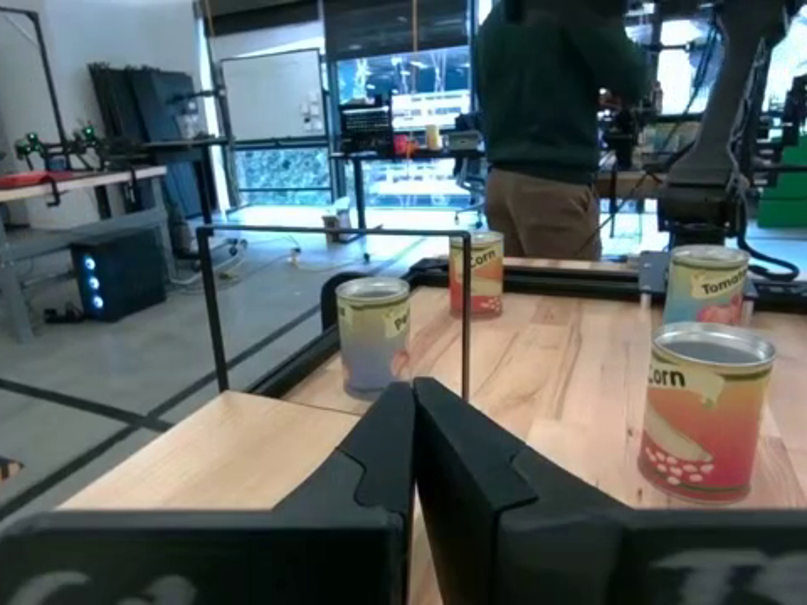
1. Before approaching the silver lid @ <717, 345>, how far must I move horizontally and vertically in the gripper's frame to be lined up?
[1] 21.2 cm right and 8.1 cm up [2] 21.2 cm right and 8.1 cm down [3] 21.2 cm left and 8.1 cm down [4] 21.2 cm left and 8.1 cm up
2
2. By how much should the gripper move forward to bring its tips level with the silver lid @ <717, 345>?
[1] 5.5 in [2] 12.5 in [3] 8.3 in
3
